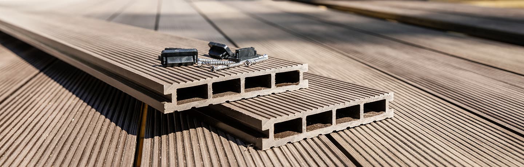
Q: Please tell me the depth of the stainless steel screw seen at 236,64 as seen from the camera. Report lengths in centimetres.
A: 63.6 centimetres.
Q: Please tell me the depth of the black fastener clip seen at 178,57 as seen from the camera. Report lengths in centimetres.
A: 63.1 centimetres.
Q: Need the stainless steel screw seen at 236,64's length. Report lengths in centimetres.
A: 5.5 centimetres.
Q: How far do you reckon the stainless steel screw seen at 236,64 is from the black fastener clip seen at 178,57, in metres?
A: 0.056 metres.
